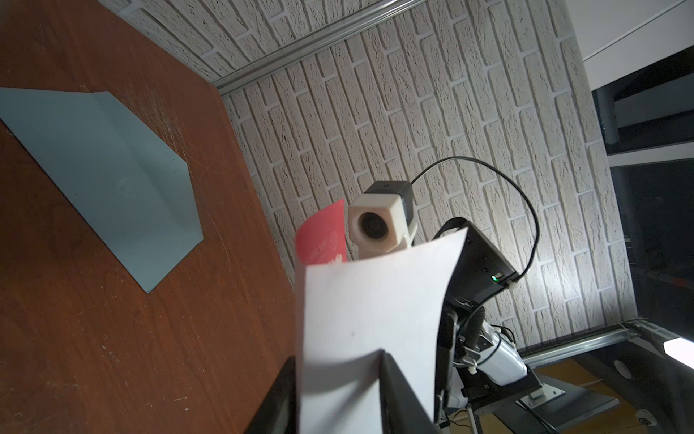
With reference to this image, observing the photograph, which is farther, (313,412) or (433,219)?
(433,219)

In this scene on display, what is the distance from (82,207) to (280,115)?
0.555 metres

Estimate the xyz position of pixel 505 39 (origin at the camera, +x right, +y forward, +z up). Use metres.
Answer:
(0.435, 0.643, 0.461)

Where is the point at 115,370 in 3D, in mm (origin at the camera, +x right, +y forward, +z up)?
(-219, 237, -131)

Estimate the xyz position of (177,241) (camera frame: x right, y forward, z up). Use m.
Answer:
(-0.243, 0.364, -0.021)

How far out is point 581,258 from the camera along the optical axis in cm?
69.7

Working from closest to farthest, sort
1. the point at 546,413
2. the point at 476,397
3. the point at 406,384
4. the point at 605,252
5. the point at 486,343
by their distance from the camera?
the point at 406,384 < the point at 486,343 < the point at 476,397 < the point at 546,413 < the point at 605,252

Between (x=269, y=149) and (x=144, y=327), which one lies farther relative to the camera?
(x=269, y=149)

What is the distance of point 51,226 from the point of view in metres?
0.226

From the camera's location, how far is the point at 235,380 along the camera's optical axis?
0.387 m

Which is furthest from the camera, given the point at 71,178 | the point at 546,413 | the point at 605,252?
the point at 605,252

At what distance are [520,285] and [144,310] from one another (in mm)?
883

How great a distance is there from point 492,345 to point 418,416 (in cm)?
35.4

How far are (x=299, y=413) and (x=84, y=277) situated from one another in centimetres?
28.7

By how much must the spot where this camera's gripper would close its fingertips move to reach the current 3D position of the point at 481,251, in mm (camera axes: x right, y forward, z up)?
(122, 115, 31)

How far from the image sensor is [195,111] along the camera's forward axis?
20.79 inches

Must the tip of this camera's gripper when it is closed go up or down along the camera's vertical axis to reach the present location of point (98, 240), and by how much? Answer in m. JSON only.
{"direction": "up", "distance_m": 0.037}

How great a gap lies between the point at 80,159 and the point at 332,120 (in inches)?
22.01

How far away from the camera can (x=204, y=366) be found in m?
0.339

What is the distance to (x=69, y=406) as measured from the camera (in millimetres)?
199

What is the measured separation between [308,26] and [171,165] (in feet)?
1.655

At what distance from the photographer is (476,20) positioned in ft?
2.118

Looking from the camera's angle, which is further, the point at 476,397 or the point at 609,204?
the point at 609,204

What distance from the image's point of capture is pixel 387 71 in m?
0.681

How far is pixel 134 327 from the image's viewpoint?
0.879ft

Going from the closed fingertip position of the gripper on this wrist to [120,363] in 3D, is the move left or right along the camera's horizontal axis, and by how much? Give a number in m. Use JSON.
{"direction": "left", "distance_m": 0.220}

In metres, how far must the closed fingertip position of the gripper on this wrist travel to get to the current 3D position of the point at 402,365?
0.038
